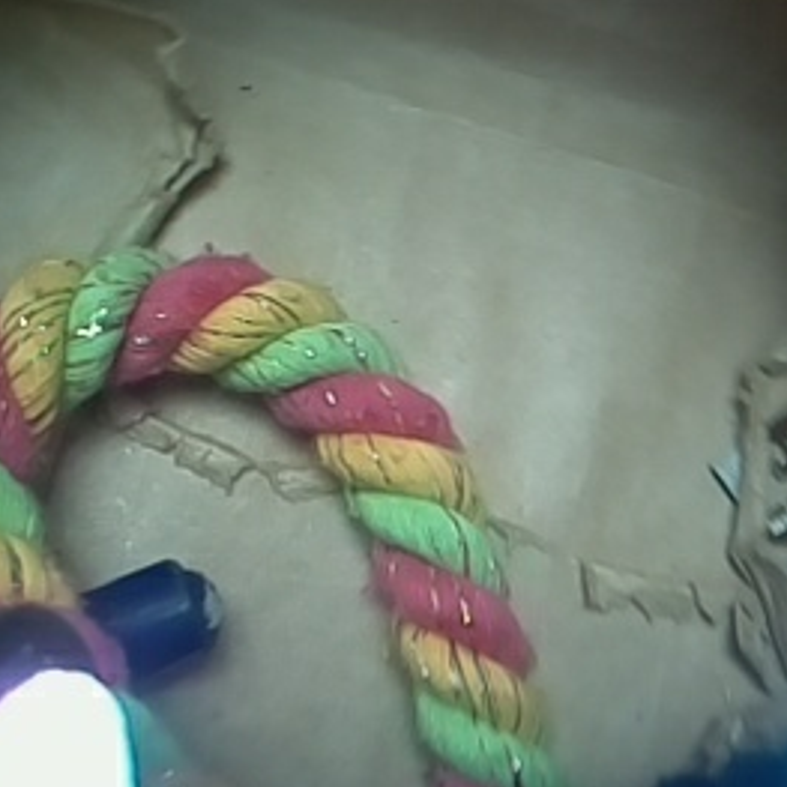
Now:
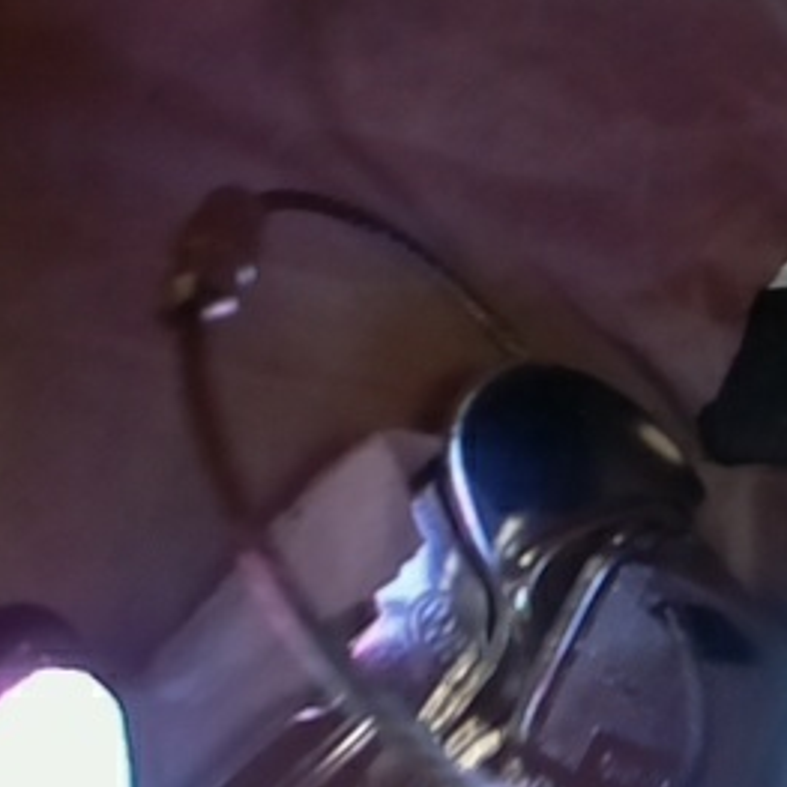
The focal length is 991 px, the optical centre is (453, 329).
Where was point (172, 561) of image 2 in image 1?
[770, 311]
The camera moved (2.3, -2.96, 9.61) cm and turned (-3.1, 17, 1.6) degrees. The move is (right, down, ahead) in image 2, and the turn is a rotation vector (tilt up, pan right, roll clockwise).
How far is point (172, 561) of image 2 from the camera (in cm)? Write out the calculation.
In image 1: (770, 311)
Lens distortion: small
With the camera's turn undone = (770, 311) rotated by (3.1, -17, -1.6) degrees = (465, 255)
Parallax in y = 255 − 561 = -306 px
Pixels from centre = 255 − 329 = -74 px
Depth = (focal length × move down − pixels from centre × move ahead) / parallax = (991 × (-2.96) − (-74) × 9.61) / (-306) = (-2933.36 − (-711.14)) / (-306) = -2222.22 / (-306) = 7.3 cm
